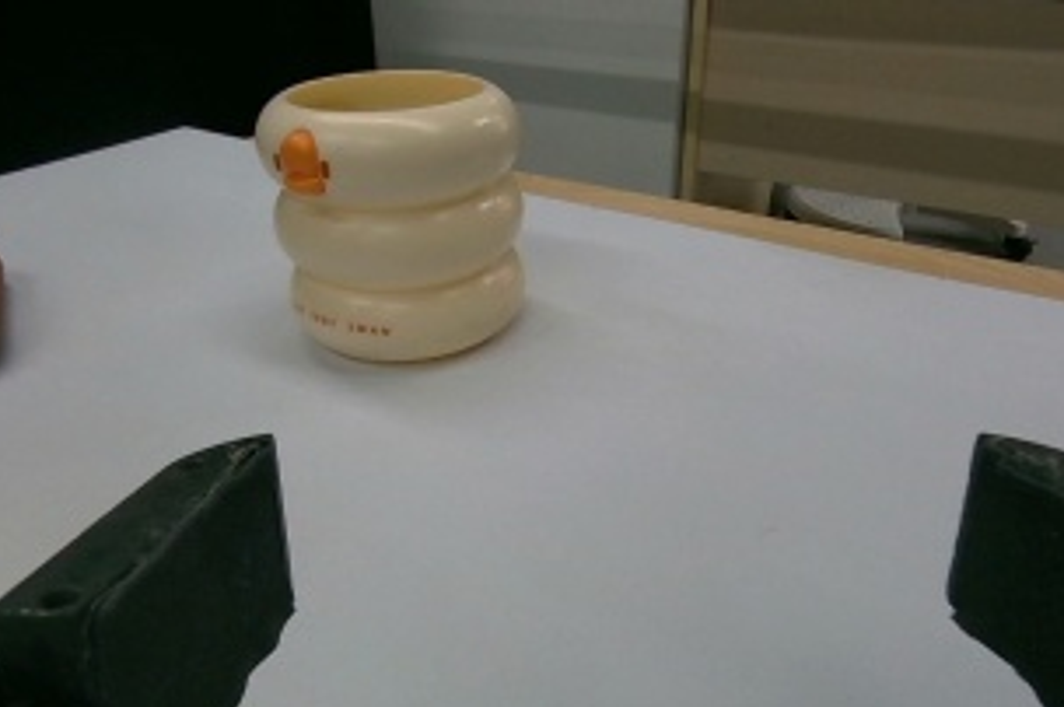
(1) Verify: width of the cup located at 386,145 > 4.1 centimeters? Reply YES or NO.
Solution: YES.
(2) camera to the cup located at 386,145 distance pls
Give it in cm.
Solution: Depth: 26.2 centimeters.
